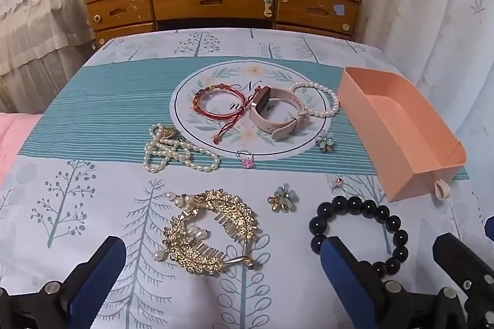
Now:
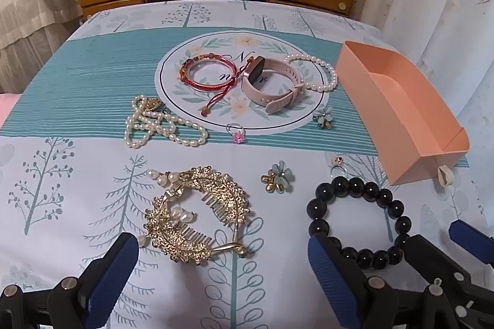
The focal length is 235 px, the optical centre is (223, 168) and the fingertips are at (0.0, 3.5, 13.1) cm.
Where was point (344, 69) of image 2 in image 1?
[345, 95]
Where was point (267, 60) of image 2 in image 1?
[273, 89]
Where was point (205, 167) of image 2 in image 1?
[218, 190]
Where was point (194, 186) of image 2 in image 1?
[208, 207]
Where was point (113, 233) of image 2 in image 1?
[133, 248]
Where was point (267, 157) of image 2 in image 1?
[273, 180]
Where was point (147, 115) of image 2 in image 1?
[164, 143]
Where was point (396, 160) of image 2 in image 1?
[393, 178]
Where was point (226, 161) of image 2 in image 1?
[236, 184]
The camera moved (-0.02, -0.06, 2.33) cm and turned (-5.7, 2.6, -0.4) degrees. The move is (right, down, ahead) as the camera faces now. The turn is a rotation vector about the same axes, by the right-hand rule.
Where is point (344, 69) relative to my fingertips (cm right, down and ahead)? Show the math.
Same point in image 1: (345, 95)
Lens distortion: too large to triangulate
Estimated depth ≈ 25.4 cm
Right of the camera ≈ 15.6 cm
Down from the camera ≈ -12.7 cm
Offset = (right, down, depth) - fingertips = (15.6, -12.7, 25.4) - (0.0, 3.5, 13.1) = (15.6, -16.2, 12.3) cm
Is that point where the fingertips would close? no
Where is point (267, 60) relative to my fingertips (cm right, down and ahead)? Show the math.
Same point in image 1: (273, 89)
Lens distortion: too large to triangulate
Estimated depth ≈ 26.1 cm
Right of the camera ≈ 5.4 cm
Down from the camera ≈ -13.2 cm
Offset = (right, down, depth) - fingertips = (5.4, -13.2, 26.1) - (0.0, 3.5, 13.1) = (5.4, -16.7, 13.0) cm
Is that point where the fingertips would close? no
